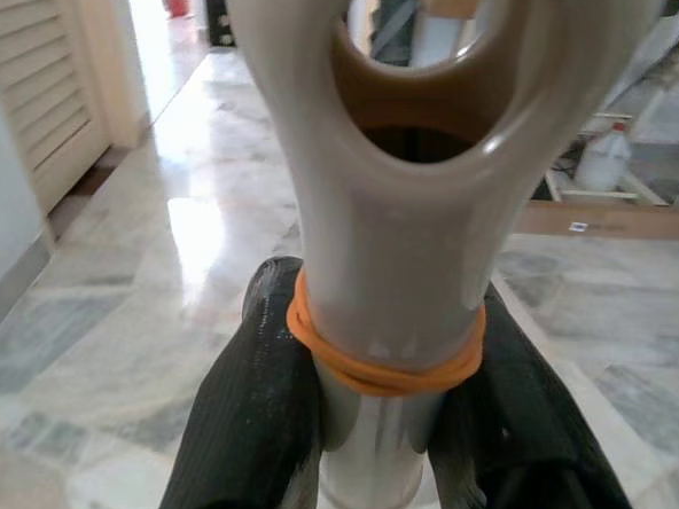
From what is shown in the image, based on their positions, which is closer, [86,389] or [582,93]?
[582,93]

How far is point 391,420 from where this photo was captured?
6.7 cm

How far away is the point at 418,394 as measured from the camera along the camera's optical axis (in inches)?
2.52

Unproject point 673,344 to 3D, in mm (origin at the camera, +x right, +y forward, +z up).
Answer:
(788, 1117, -212)

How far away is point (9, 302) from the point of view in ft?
3.507

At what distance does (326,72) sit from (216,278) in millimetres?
1213

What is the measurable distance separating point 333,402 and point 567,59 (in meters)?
0.052

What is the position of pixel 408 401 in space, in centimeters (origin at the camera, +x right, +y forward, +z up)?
(0.9, 6.5, -2.0)

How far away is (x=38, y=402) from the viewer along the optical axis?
0.902m

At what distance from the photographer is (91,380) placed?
3.106 feet

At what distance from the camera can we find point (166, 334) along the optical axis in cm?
105.6

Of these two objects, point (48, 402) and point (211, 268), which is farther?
point (211, 268)

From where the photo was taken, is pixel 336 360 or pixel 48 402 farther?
pixel 48 402

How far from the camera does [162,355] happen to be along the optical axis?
3.303 ft

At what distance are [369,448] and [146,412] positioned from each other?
948 millimetres

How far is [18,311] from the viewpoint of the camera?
42.64 inches
